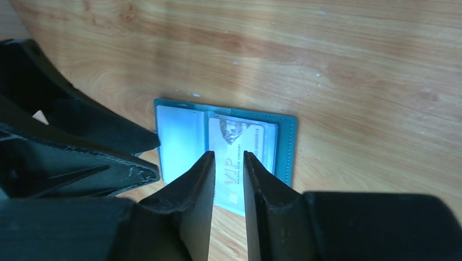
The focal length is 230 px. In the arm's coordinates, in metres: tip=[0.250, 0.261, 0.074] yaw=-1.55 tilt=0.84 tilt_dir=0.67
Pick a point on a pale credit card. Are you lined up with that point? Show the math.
Pale credit card: pixel (236, 136)
Going straight down, the gripper lands at: (258, 137)
Gap right in the image ≈ -0.020 m
Gap up in the image ≈ -0.002 m
Image right, in the arm's axes = (cos(yaw), sin(yaw)) = (cos(-1.55), sin(-1.55)) = (0.021, -1.000)
Image up, in the arm's axes = (-sin(yaw), cos(yaw)) = (1.000, 0.021)
Move = gap right × image right + gap up × image up = -0.020 × (0.021, -1.000) + (-0.002) × (1.000, 0.021) = (-0.002, 0.020) m
Target = tip + move = (0.250, 0.261) + (-0.002, 0.020) = (0.248, 0.281) m
Distance to move = √((-0.002)² + 0.020²) = 0.02010 m
Lined up (within 0.02 m)? 0.02010 ≥ 0.02, so no
